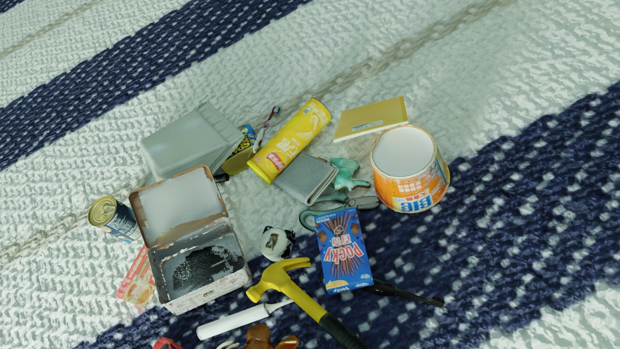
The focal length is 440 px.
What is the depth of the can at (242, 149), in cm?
105.2
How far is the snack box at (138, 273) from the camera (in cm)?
95.5
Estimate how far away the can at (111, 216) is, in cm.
103.3
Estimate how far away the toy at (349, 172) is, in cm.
92.3
